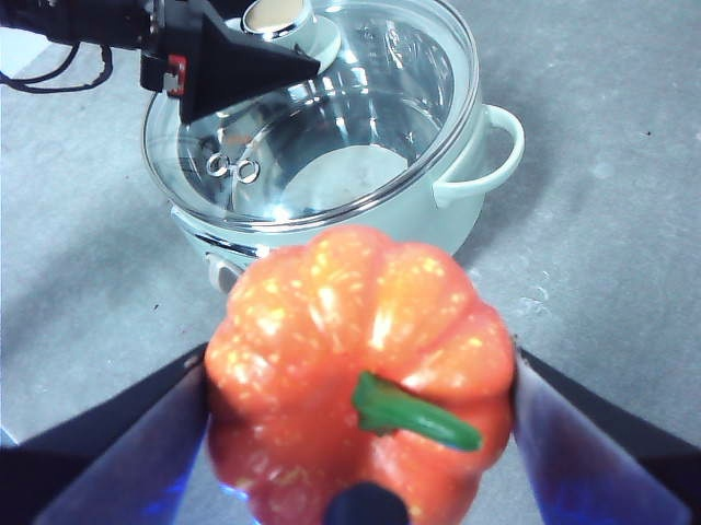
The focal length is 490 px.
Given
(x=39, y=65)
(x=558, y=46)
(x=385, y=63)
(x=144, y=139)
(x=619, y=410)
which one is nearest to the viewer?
(x=619, y=410)

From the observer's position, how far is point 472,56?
0.324 meters

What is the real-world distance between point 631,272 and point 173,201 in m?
0.333

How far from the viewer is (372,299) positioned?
10.1cm

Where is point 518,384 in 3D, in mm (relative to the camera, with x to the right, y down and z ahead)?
(34, 26, 106)

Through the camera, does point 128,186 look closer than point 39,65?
Yes

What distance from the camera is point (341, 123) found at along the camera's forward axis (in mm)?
460

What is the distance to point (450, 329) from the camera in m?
0.103

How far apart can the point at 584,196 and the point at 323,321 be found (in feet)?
1.242

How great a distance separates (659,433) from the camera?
7.5 cm

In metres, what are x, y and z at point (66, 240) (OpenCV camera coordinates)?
(-0.307, -0.022, 0.520)

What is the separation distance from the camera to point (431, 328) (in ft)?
0.329

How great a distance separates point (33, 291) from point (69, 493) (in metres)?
0.529

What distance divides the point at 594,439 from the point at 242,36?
0.295 meters

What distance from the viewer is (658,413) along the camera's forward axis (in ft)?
1.059

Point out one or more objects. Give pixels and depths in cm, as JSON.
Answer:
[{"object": "small orange-red ribbed toy pumpkin", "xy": [362, 383], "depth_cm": 9.6}, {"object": "curved green stem", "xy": [411, 413], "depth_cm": 9.2}]

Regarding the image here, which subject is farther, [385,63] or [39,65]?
[39,65]

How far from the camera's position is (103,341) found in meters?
0.444
